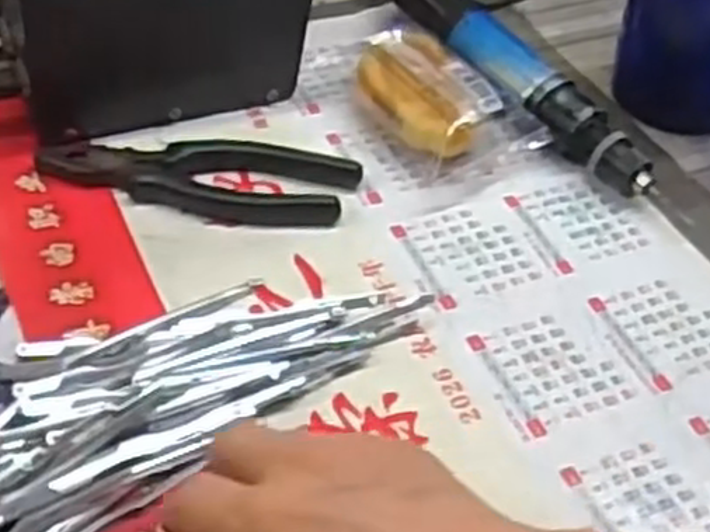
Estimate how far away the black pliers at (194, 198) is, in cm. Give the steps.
Edges: (35, 163), (358, 188)
Physical size parallel to the image plane ≈ 17.2 cm
Size in pixels = √((358 - 35)² + (188 - 163)²) = 324 px
Focal length ≈ 1010 px
Depth = focal length × physical size / size in pixels = 1010 × 17.2 / 324 = 53.6 cm
